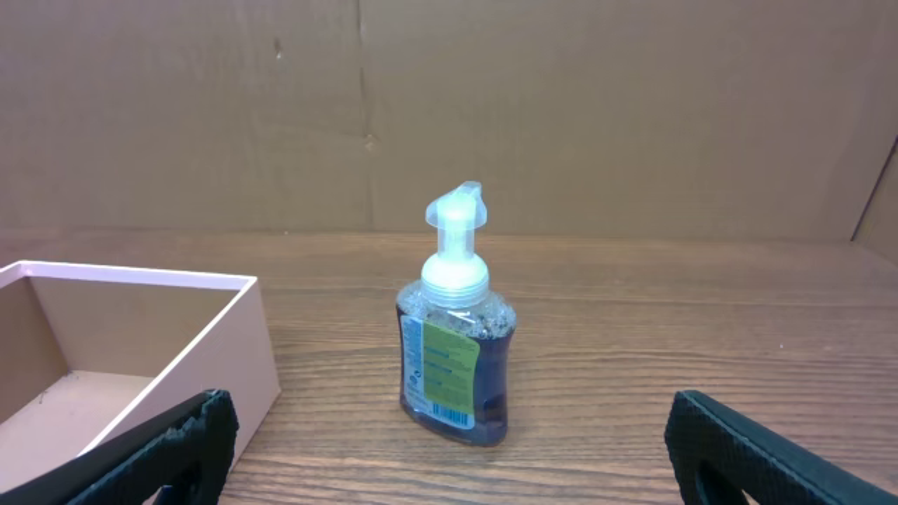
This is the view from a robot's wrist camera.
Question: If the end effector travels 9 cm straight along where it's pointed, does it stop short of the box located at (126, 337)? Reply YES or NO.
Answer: YES.

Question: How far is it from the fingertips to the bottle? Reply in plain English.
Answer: Close to 18.1 cm.

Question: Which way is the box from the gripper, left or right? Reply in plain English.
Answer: Left, judging by the image.

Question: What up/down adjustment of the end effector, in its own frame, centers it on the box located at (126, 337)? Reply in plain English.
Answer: It's 13.4 cm down in the gripper's frame.

